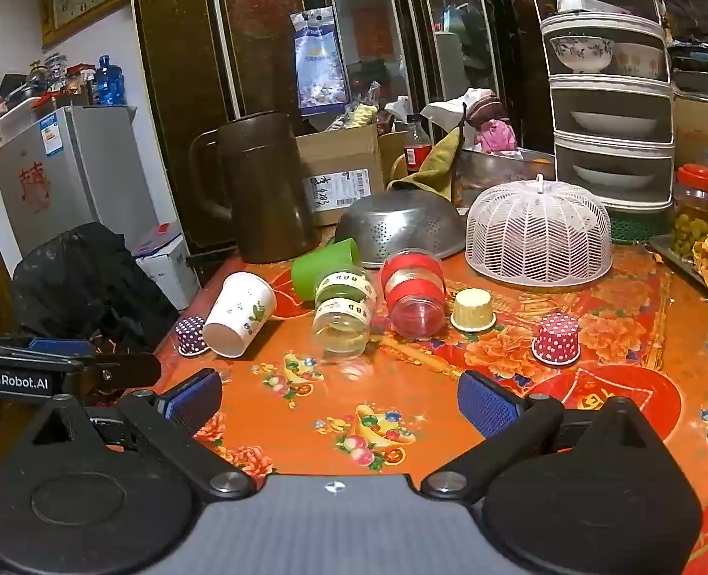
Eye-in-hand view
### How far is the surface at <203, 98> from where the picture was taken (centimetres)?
Around 107.0 centimetres

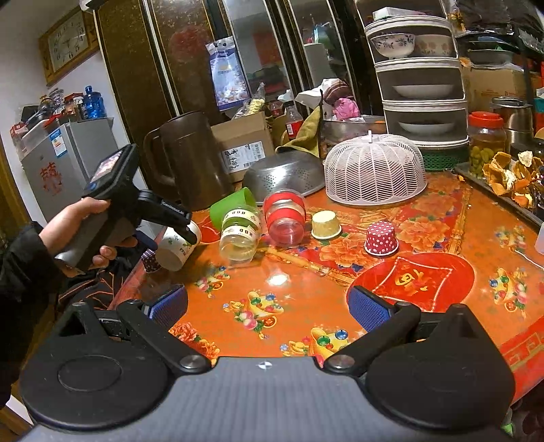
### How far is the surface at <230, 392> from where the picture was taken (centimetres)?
Around 4.6 centimetres

